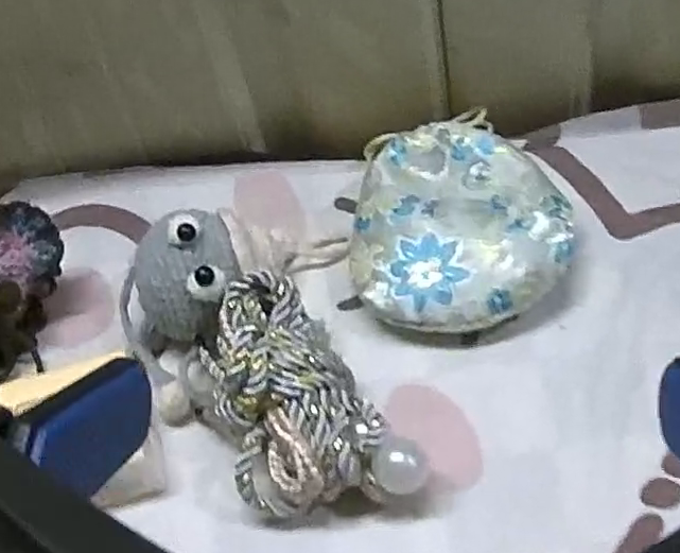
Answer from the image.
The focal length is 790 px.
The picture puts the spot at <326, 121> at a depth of 36 cm.
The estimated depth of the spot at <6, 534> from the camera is 7 cm.
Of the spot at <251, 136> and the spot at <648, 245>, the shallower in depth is the spot at <648, 245>.
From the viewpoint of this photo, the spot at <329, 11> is 32 cm away.
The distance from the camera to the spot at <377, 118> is 36 cm.
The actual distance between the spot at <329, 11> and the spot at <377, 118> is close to 6 cm.
